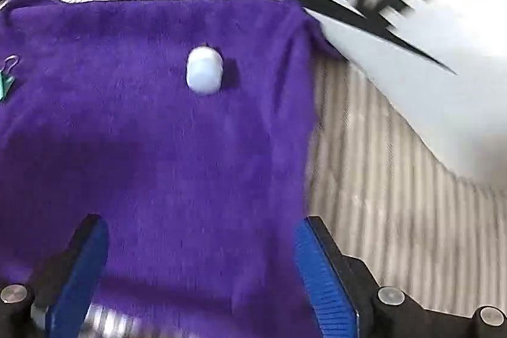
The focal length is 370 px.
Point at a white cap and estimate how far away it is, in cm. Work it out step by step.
Location: (203, 73)
Opposite edges: (203, 94), (206, 45)
Span in pixels = √((206 - 203)² + (94 - 45)²) = 49 px
Actual span ≈ 3.2 cm
Distance from the camera = focal length × actual span / span in pixels = 370 × 3.2 / 49 = 24.2 cm
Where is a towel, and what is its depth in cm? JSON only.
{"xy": [196, 184], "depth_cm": 21.2}
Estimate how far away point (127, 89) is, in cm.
25.9
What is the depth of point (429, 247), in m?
0.172
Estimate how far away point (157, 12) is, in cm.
26.2
